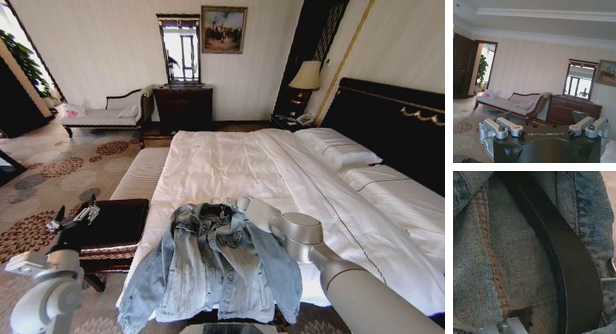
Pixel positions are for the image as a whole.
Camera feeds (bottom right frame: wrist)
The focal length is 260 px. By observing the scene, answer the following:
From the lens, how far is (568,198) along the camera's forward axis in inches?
9.17

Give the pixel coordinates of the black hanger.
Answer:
[562, 252]

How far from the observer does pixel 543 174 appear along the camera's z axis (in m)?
0.239

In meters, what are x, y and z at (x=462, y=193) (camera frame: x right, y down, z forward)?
(-0.052, -0.043, 0.198)

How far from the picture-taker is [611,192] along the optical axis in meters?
0.290

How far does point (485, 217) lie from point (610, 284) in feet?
0.382

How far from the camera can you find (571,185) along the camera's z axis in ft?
0.750

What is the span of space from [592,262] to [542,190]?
0.250 feet

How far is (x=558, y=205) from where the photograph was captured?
0.785 feet

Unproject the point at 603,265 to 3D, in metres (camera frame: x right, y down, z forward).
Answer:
(0.062, 0.012, 0.231)

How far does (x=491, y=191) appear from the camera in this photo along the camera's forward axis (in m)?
0.237

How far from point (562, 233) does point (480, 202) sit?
0.070 m

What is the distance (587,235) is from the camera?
233 millimetres

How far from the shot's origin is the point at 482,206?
0.213 meters
